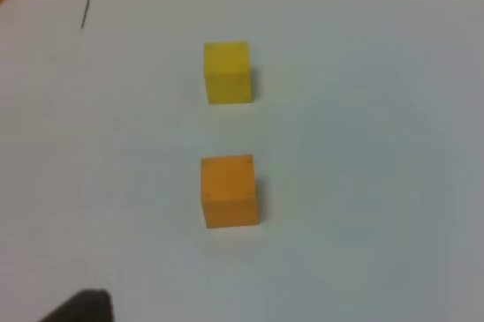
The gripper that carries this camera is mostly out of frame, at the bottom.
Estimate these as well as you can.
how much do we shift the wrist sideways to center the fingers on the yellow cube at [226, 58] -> Left: 42 millimetres
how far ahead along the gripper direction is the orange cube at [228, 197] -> About 248 millimetres
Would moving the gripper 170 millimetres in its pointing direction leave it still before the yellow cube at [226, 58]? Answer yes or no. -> Yes
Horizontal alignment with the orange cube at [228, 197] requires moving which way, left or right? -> Left
